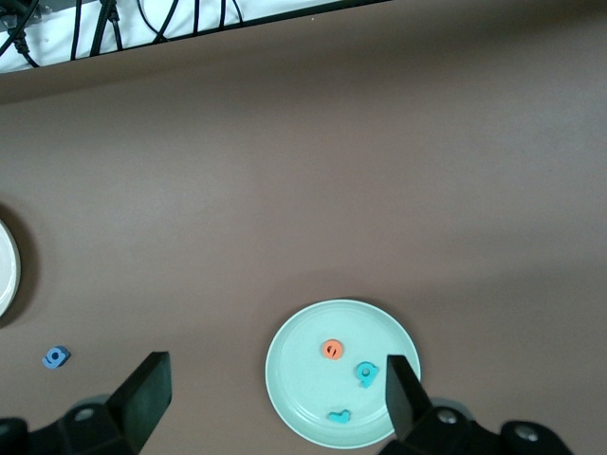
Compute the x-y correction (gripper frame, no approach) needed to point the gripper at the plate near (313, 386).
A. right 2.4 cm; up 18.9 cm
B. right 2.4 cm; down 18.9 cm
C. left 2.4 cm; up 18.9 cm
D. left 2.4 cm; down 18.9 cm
B
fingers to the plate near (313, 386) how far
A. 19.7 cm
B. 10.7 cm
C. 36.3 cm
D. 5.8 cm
C
